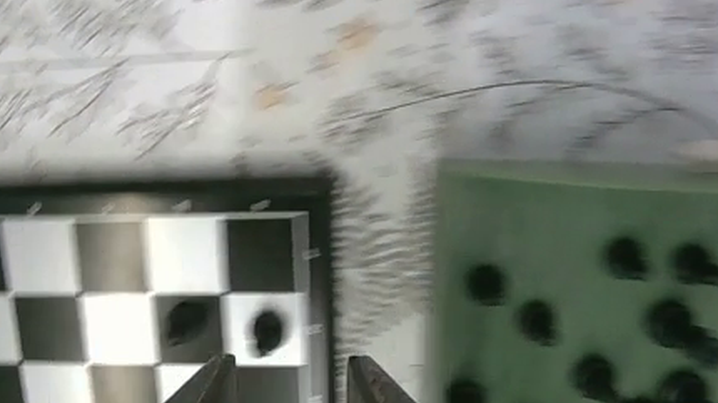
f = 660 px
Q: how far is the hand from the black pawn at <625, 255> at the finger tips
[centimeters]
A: 17.9 cm.
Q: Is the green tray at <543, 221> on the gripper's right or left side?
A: Right.
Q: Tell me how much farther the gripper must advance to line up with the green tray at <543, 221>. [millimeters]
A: 109 mm.
